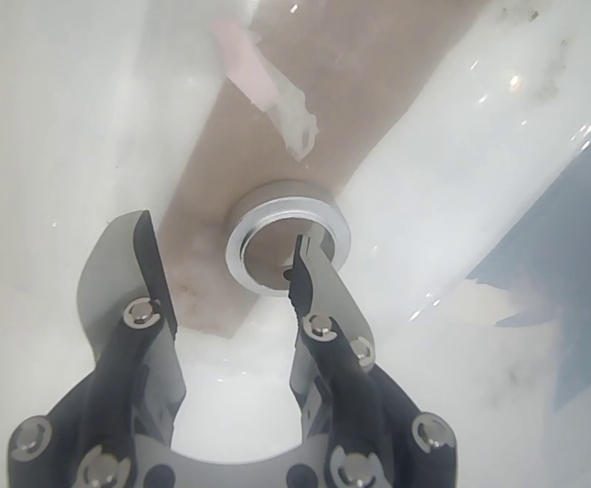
How far away does the spot at <104, 434> sit from the point where this was shot?
Answer:
roughly 0.061 m
Can you measure the spot at <104, 434> to the spot at <74, 252>?
Answer:
roughly 0.104 m
Give me the range from the camera to the spot at <453, 26>.
Answer:
roughly 0.117 m
How far back from the lens is the spot at <251, 327>?
Answer:
roughly 0.187 m
Compute the depth of the spot at <270, 205> in camera coordinates.
Answer:
roughly 0.130 m
Out of the spot at <74, 252> and the spot at <121, 27>, which is closer in?
Answer:
the spot at <121, 27>
What depth does the camera see the spot at <6, 105> at?
Answer:
roughly 0.098 m
